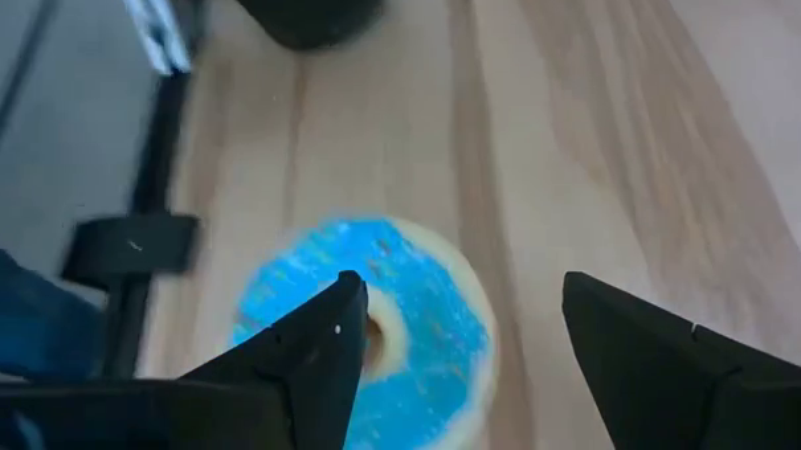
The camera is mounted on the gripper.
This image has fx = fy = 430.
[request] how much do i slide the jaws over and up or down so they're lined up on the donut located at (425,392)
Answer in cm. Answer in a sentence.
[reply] Go 1.0cm to the left and 2.7cm down.
